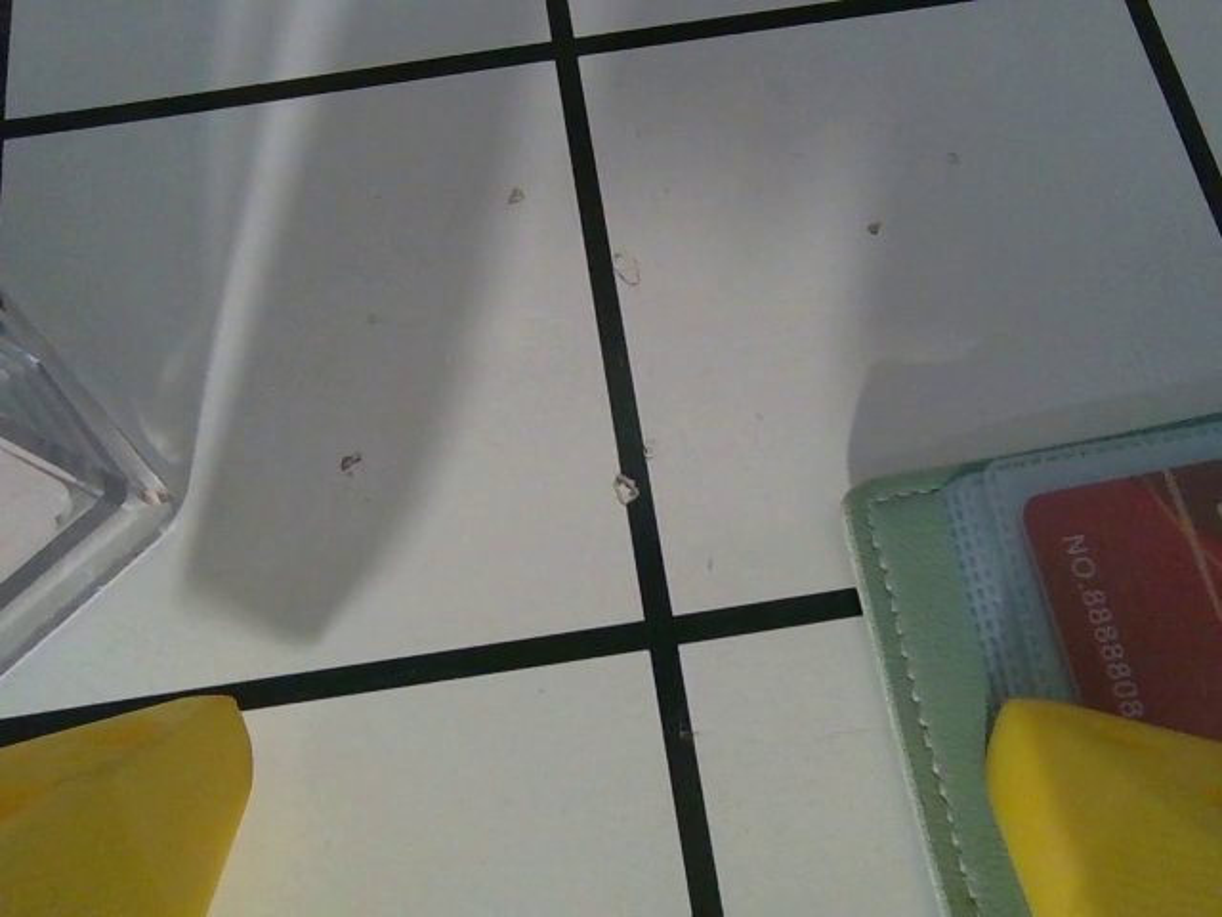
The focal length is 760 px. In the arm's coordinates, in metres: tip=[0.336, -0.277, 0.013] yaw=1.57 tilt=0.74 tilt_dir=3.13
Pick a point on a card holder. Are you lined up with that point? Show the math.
Card holder: at (948, 577)
Going straight down, the gripper lands at: (617, 733)
Offset right in the picture ~ 0.046 m
Offset up in the picture ~ 0.021 m
Picture right, in the arm's axes = (cos(yaw), sin(yaw)) = (cos(1.57), sin(1.57)) = (0.001, 1.000)
Picture up, in the arm's axes = (-sin(yaw), cos(yaw)) = (-1.000, 0.001)
Move = offset right * picture right + offset up * picture up = 0.046 * (0.001, 1.000) + 0.021 * (-1.000, 0.001) = (-0.021, 0.046) m
Goal = tip + move = (0.336, -0.277) + (-0.021, 0.046) = (0.315, -0.231) m
Length of the move = sqrt((-0.021)**2 + 0.046**2) = 0.051 m
Lined up (within 0.02 m)? 0.051 >= 0.02, so no
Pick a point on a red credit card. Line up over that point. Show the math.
Red credit card: at (1127, 553)
Going straight down, the gripper lands at: (617, 733)
Offset right in the picture ~ 0.066 m
Offset up in the picture ~ 0.023 m
Picture right, in the arm's axes = (cos(yaw), sin(yaw)) = (cos(1.57), sin(1.57)) = (0.001, 1.000)
Picture up, in the arm's axes = (-sin(yaw), cos(yaw)) = (-1.000, 0.001)
Move = offset right * picture right + offset up * picture up = 0.066 * (0.001, 1.000) + 0.023 * (-1.000, 0.001) = (-0.023, 0.066) m
Goal = tip + move = (0.336, -0.277) + (-0.023, 0.066) = (0.313, -0.211) m
Length of the move = sqrt((-0.023)**2 + 0.066**2) = 0.070 m
Lined up already (within 0.02 m)? 0.070 >= 0.02, so no
